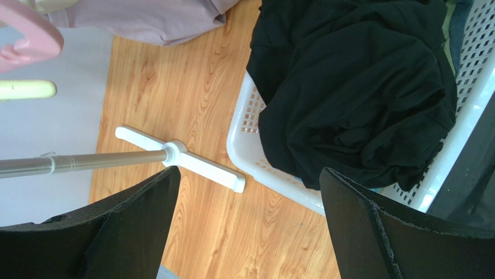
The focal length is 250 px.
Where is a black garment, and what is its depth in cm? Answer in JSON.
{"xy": [354, 87], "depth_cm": 25.1}
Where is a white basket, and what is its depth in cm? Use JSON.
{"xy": [244, 116], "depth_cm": 37.4}
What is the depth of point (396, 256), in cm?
7.1
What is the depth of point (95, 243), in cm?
6.9
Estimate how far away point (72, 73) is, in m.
0.59
